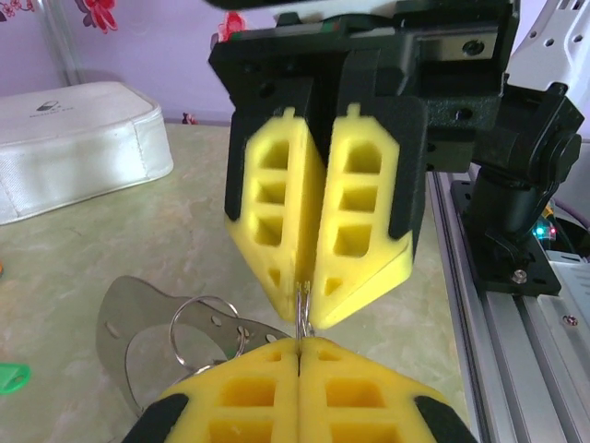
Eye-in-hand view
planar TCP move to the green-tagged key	Left: 0.204 meters, down: 0.149 meters.
